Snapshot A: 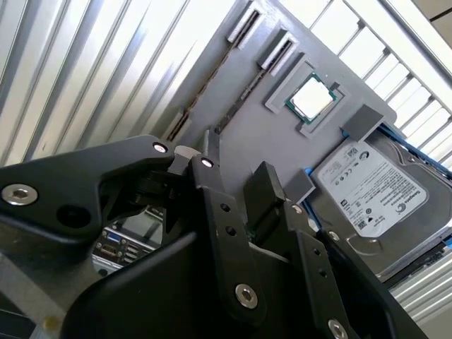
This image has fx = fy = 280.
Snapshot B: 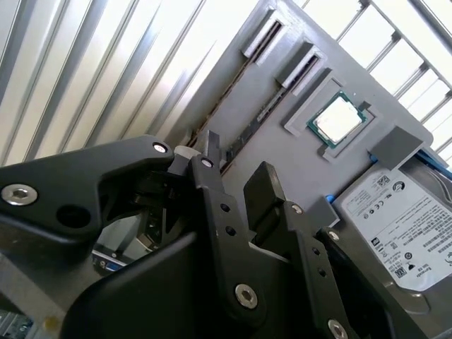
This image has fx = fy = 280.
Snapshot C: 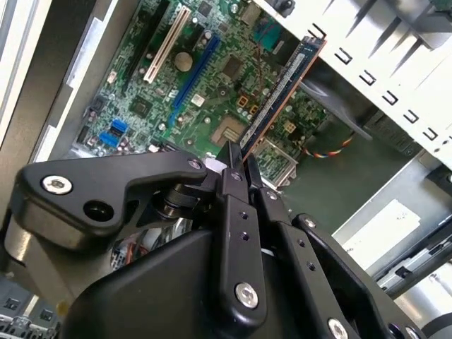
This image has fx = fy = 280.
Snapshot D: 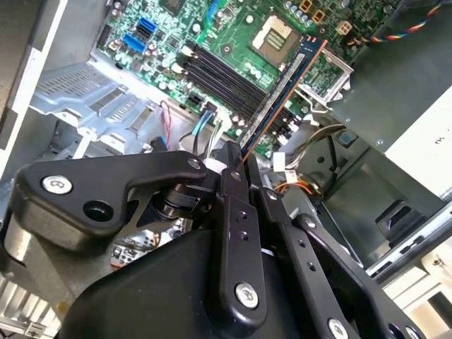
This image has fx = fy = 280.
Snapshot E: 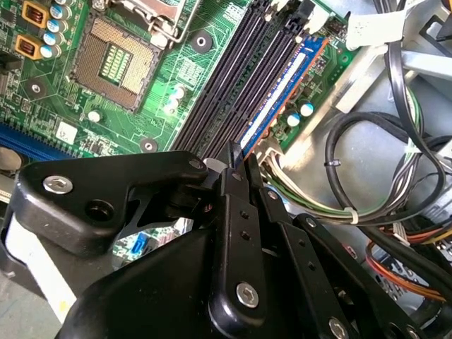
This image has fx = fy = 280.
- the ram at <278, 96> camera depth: 14.9 cm
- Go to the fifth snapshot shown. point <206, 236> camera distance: 8.5 cm
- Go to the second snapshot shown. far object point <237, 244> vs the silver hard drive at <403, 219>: the silver hard drive at <403, 219>
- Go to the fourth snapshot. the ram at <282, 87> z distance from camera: 13.9 cm
